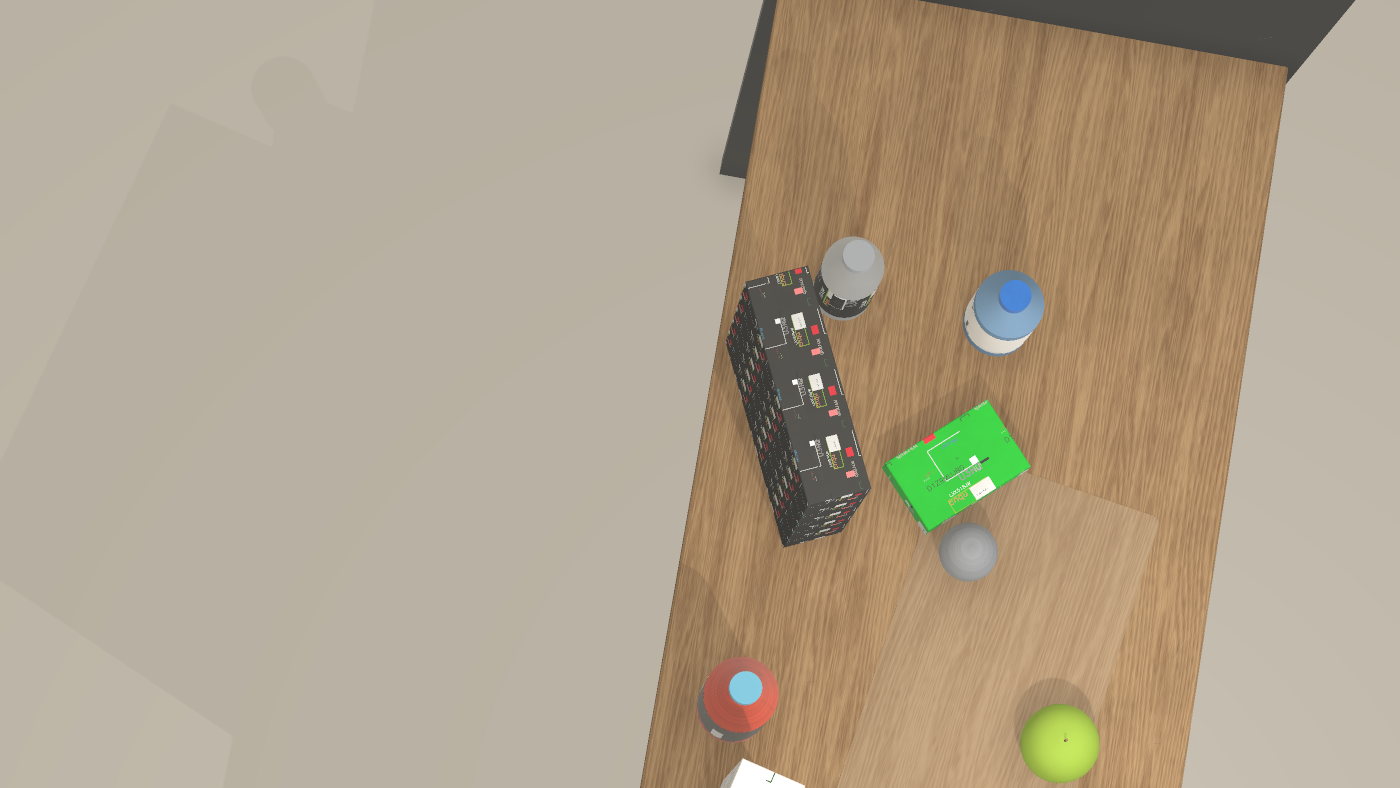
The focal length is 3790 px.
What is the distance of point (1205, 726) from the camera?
4557 mm

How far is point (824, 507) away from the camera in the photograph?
11.264 feet

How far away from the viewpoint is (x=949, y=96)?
375.9 cm

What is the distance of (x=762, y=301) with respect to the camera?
3409mm

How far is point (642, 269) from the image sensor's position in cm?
461.4

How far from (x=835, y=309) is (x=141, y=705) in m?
1.23

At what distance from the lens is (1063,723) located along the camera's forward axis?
3.59 metres

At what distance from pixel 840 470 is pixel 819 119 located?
49.6cm

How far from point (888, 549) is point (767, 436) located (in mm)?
203

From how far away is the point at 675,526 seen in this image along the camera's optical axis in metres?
4.56

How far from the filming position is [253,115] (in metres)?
4.62

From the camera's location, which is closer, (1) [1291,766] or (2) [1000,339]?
(2) [1000,339]

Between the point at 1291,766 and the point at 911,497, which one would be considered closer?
the point at 911,497

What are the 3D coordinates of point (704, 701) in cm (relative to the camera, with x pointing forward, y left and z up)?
(351.2, -0.4, -28.5)

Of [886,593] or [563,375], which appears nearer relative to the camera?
[886,593]

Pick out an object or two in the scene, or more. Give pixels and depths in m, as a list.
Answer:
- ball (968, 551): 3.624 m

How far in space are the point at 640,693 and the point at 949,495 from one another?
3.149 ft

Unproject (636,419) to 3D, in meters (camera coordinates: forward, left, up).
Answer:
(4.583, 0.077, -0.031)
